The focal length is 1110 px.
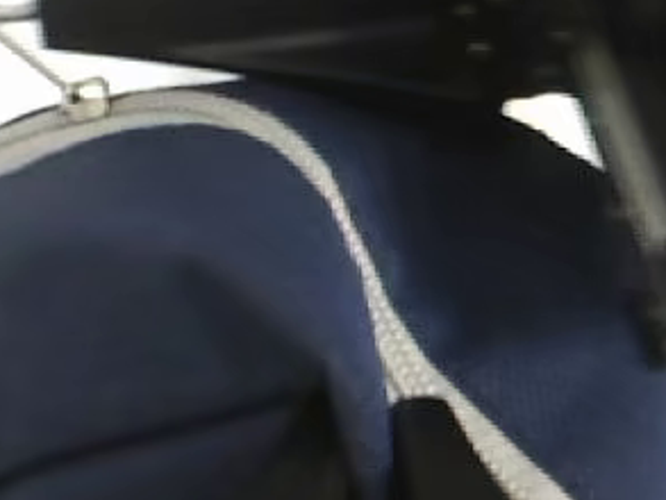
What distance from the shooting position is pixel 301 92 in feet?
0.542

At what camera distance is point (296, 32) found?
0.154 m

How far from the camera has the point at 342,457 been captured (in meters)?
0.101

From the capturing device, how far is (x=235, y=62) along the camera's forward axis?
0.159m

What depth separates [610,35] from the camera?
0.147 m

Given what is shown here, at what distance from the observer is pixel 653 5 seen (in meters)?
0.139

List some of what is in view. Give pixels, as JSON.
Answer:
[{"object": "blue cloth", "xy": [87, 389]}]

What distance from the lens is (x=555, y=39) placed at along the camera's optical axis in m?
0.154

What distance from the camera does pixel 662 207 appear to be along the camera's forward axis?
13.5cm

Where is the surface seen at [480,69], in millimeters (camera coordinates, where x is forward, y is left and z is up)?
(162, -22, 26)

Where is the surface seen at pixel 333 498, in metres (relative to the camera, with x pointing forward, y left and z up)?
(0.094, 0.000, -0.021)
